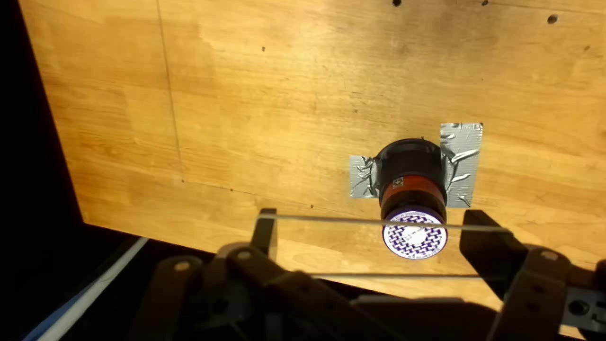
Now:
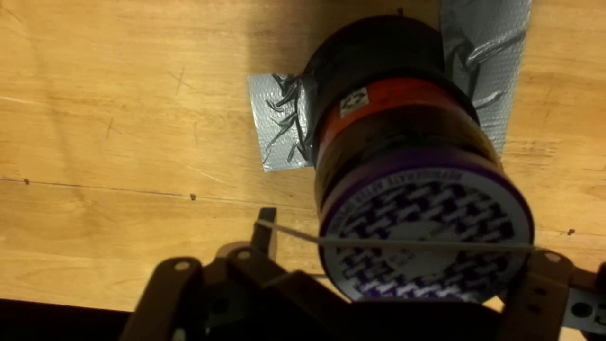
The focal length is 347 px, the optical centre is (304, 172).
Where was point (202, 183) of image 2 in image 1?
[318, 200]
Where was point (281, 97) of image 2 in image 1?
[364, 166]
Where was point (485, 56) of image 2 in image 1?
[460, 159]
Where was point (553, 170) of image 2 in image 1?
[498, 213]
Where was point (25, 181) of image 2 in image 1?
[231, 189]
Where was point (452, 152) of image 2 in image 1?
[424, 208]
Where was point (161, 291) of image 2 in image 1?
on the gripper
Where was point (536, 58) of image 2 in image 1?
[485, 161]
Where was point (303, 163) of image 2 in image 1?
[370, 196]
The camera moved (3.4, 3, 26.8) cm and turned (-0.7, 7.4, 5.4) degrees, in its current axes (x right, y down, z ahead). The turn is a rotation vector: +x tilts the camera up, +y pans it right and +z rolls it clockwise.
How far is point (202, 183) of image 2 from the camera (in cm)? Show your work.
Same point in image 1: (318, 200)
Lens distortion: small
Corrected for the turn = (318, 200) rotated by (0.7, -7.4, -5.4) degrees = (276, 196)
Shift in x = 276 − 202 = 74 px
Pixels from centre = 276 − 304 = -28 px
Depth = (focal length × move right − pixels from centre × move ahead) / shift = (347 × 3.4 − (-28) × 26.8) / 74 = (1179.8 − (-750.4)) / 74 = 1930.2 / 74 = 26.1 cm
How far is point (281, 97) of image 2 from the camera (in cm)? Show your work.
Same point in image 1: (364, 166)
Lens distortion: small
Corrected for the turn = (364, 166) rotated by (0.7, -7.4, -5.4) degrees = (318, 158)
Shift in y = 158 − 97 = 61 px
Pixels from centre = 158 − 172 = -14 px
Depth = (focal length × move down − pixels from centre × move ahead) / shift = (347 × 3 − (-14) × 26.8) / 61 = (1041 − (-375.2)) / 61 = 1416.2 / 61 = 23.2 cm
